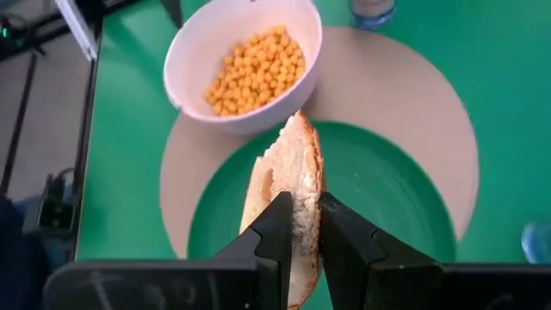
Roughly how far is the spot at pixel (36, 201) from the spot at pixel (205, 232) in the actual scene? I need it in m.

0.246m.

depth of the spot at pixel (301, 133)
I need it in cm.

11.4cm.

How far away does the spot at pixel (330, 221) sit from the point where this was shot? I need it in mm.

83mm.

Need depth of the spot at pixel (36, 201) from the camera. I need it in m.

0.363m.

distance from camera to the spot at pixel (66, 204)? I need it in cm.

38.7cm.

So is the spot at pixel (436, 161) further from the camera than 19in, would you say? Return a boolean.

False

